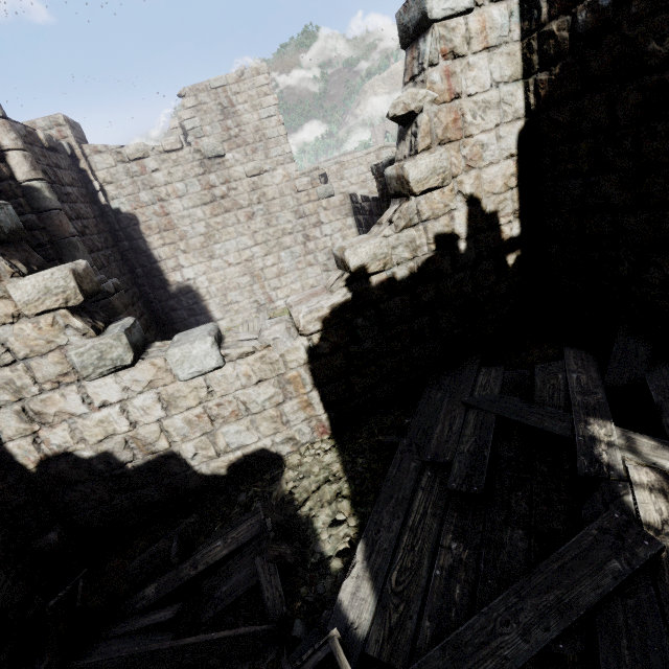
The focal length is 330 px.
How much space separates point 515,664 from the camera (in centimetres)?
232

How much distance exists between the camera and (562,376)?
468 cm

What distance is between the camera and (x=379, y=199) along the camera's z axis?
10.1m

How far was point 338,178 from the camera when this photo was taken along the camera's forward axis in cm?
1834

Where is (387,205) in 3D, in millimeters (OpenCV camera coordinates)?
(1535, -3754, 9727)

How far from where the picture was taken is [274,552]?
140 inches

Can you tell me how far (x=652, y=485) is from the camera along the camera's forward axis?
3068 mm

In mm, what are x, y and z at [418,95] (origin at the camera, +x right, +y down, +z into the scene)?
(1145, -3250, 4551)

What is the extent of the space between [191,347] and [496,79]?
569 cm

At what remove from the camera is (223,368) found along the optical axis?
486cm

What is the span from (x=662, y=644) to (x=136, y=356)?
18.4ft

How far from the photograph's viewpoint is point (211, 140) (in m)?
16.1

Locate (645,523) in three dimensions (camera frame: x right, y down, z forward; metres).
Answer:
(2.63, 1.60, 2.83)

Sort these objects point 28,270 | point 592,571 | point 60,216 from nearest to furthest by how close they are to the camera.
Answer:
1. point 592,571
2. point 28,270
3. point 60,216

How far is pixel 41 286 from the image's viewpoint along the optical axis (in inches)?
157

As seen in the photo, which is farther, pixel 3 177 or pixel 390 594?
pixel 3 177

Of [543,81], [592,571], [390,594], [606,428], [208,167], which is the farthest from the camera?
[208,167]

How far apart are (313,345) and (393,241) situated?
6.48 feet

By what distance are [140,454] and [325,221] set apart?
439 inches

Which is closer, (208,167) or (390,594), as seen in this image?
(390,594)

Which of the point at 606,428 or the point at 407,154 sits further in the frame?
the point at 407,154

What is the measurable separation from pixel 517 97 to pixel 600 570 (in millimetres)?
5802

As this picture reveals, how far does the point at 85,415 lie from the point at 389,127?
2923 inches
